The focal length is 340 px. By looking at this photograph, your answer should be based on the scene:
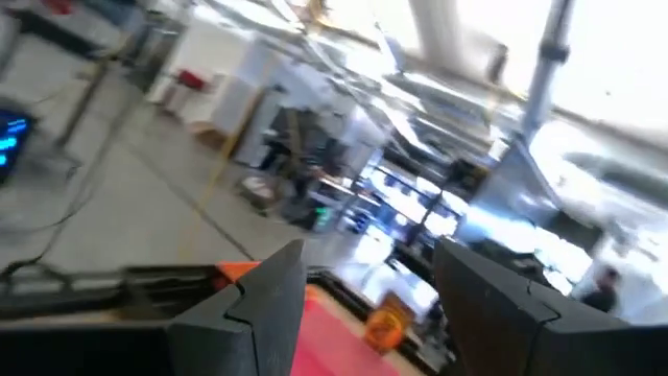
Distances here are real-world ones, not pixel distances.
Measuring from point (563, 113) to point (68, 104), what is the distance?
5.533m

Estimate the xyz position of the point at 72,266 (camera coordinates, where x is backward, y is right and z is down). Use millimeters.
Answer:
(-1652, -1306, 373)

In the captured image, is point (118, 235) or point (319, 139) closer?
point (118, 235)

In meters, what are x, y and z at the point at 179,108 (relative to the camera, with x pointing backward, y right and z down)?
(-5.263, -2.470, -1.303)

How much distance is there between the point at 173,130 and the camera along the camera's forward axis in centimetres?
522.2

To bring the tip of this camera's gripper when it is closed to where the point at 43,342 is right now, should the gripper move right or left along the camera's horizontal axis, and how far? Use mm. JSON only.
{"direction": "left", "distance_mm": 42}

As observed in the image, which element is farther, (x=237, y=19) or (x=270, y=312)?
(x=237, y=19)

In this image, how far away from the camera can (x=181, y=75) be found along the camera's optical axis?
521.6 centimetres

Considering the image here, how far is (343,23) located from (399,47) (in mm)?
846

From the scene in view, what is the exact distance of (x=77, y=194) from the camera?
2310 millimetres

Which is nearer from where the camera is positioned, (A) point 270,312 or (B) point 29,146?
(A) point 270,312

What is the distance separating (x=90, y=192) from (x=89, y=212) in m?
0.310

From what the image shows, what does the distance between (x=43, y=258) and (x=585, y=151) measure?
513.7 cm

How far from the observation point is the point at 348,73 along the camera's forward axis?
5.168 meters

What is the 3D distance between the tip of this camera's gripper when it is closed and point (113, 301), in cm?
39.2

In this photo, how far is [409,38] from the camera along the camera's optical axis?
4.072m

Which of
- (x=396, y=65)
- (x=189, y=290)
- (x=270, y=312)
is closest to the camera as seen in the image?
(x=270, y=312)

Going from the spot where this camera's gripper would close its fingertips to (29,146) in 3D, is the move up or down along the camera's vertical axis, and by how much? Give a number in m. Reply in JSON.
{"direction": "up", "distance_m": 0.316}

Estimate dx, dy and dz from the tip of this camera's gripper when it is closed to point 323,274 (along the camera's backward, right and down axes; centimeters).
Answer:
(-74.0, -4.5, 18.9)

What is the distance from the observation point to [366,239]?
5.352m

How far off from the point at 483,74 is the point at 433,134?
111.0 cm

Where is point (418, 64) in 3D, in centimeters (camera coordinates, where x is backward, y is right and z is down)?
(-444.3, 107.0, -167.6)

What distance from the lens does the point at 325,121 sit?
5.187 metres

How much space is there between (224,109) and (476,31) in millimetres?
3697

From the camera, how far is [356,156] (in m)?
5.259

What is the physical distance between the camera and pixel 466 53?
12.689ft

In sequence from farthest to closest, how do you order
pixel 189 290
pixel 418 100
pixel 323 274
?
1. pixel 418 100
2. pixel 323 274
3. pixel 189 290
